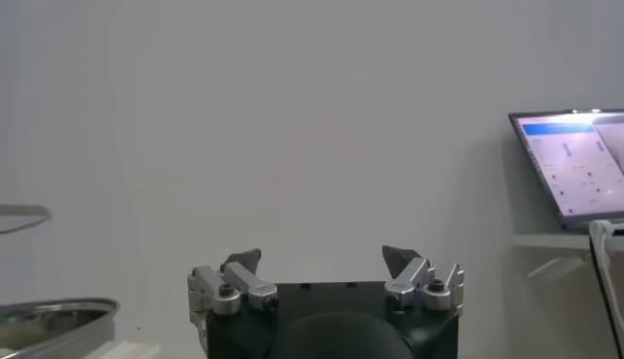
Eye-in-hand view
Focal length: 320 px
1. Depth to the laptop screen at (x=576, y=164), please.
approximately 0.623 meters
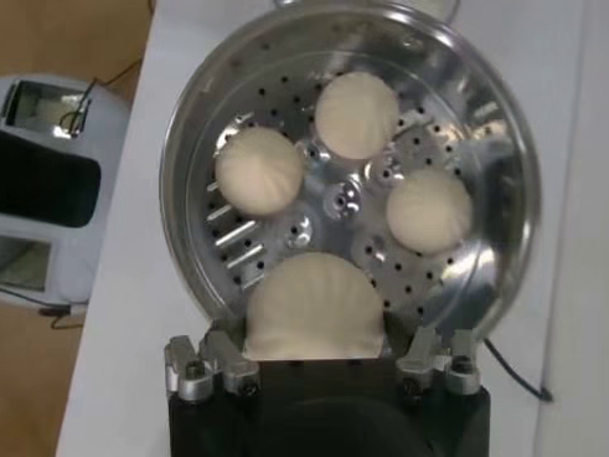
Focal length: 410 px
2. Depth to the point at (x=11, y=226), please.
approximately 0.971 meters
